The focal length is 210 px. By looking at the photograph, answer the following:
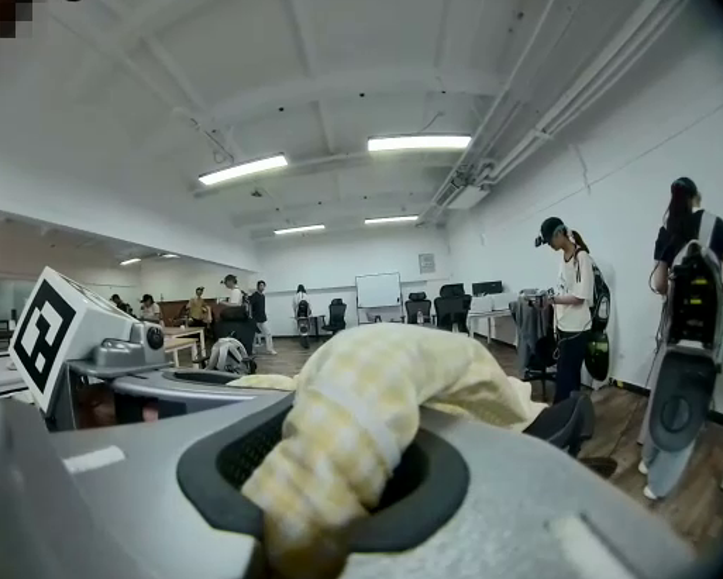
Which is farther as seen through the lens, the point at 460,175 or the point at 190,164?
the point at 460,175

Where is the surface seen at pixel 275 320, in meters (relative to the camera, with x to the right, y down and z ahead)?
(-2.213, 0.816, 5.176)

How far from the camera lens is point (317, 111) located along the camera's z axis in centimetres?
228.9

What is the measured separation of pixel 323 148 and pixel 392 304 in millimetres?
3766

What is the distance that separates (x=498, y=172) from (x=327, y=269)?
3.99 meters

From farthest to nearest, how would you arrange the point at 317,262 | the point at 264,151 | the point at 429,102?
1. the point at 317,262
2. the point at 264,151
3. the point at 429,102

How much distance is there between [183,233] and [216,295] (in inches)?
94.09

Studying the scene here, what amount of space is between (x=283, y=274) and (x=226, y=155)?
339.2 cm

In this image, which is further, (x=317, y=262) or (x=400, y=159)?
(x=317, y=262)

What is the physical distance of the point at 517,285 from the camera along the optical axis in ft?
10.68

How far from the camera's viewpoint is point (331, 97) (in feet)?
6.58

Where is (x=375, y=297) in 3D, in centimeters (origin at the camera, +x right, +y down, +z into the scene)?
(35.2, 20.9, 529.8)

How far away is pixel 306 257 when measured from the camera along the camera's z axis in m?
5.14

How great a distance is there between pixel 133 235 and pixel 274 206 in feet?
9.87

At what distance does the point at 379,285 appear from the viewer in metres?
5.31

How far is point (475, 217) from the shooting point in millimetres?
4264

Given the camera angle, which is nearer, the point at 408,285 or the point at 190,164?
the point at 190,164

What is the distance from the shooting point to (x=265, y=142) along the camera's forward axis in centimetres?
263.6

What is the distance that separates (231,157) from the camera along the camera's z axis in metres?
1.98

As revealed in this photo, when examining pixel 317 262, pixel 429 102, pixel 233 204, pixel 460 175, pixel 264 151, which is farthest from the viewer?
pixel 317 262

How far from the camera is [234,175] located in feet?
7.04

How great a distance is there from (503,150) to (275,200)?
4344 mm

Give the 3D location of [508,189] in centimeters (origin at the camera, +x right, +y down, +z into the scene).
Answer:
(251.1, -164.9, 311.9)
